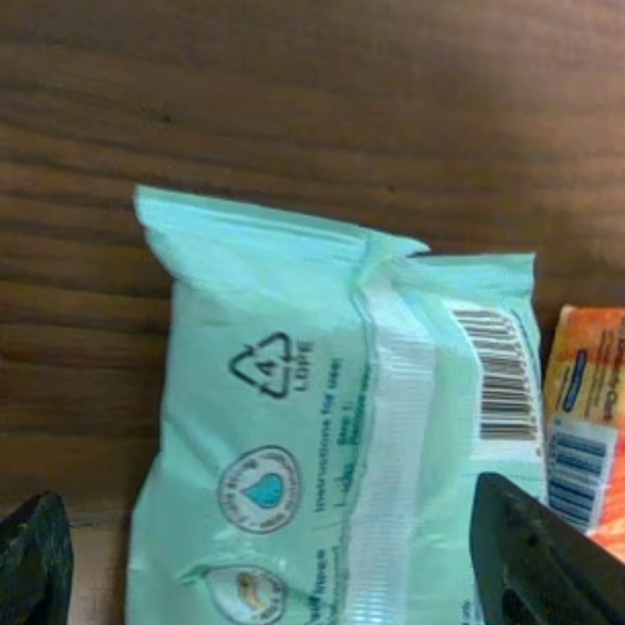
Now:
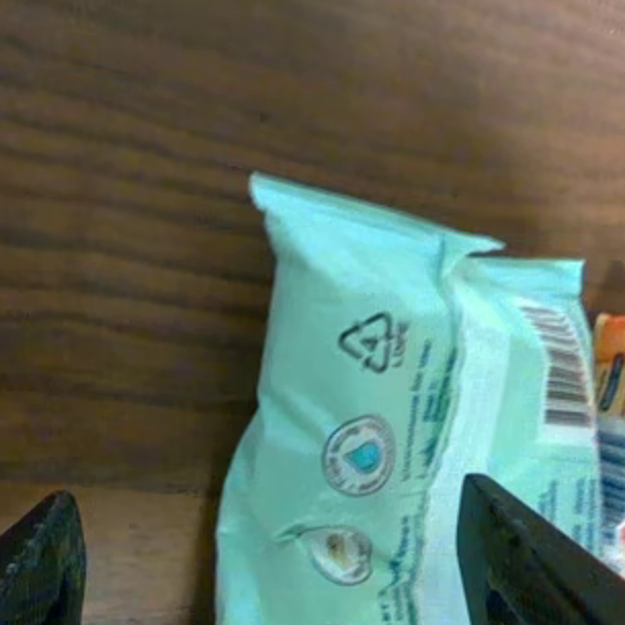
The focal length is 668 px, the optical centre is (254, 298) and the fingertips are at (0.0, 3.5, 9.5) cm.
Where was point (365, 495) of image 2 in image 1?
[270, 531]
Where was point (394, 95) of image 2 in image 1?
[313, 85]
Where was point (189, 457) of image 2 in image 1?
[95, 489]
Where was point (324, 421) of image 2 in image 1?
[221, 453]
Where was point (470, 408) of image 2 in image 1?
[389, 429]
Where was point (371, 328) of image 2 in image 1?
[268, 351]
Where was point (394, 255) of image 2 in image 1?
[299, 266]
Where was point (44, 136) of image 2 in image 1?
out of view
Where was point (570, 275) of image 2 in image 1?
[523, 269]
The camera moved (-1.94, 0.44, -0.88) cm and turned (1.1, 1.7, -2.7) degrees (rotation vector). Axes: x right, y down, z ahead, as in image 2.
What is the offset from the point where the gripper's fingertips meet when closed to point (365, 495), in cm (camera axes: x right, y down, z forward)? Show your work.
Same point in image 1: (270, 531)
Lens distortion: small
With the camera's turn undone = (270, 531) rotated by (-1.1, -1.7, 2.7) degrees = (239, 546)
Parallax in x = 239 - 365 = -126 px
Pixels from centre = 239 - 254 = -15 px
Depth = (focal length * move right - pixels from centre * move ahead) / parallax = (668 * (-1.94) - (-15) * (-0.88)) / (-126) = (-1295.92 - 13.2) / (-126) = -1309.12 / (-126) = 10.4 cm
Right of the camera = (x - centre x) * depth / focal length = (365 - 254) * 10.4 / 668 = 1.7 cm
Down from the camera = (y - centre y) * depth / focal length = (495 - 298) * 10.4 / 668 = 3.1 cm
From the fingertips = (right, down, depth) - fingertips = (1.7, 3.1, 10.4) - (0.0, 3.5, 9.5) = (1.7, -0.4, 0.9) cm
Would the fingertips close on that exact spot? maybe
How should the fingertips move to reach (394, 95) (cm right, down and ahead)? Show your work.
Same point in image 1: (313, 85)
Lens distortion: small
With the camera's turn undone = (313, 85) rotated by (-1.1, -1.7, 2.7) degrees = (302, 102)
Parallax in x = 302 - 394 = -92 px
Pixels from centre = 302 - 254 = 48 px
Depth = (focal length * move right - pixels from centre * move ahead) / parallax = (668 * (-1.94) - 48 * (-0.88)) / (-92) = (-1295.92 - (-42.24)) / (-92) = -1253.68 / (-92) = 13.6 cm
Right of the camera = (x - centre x) * depth / focal length = (394 - 254) * 13.6 / 668 = 2.9 cm
Down from the camera = (y - centre y) * depth / focal length = (95 - 298) * 13.6 / 668 = -4.1 cm
From the fingertips = (right, down, depth) - fingertips = (2.9, -4.1, 13.6) - (0.0, 3.5, 9.5) = (2.9, -7.6, 4.1) cm
Would the fingertips close on that exact spot? no
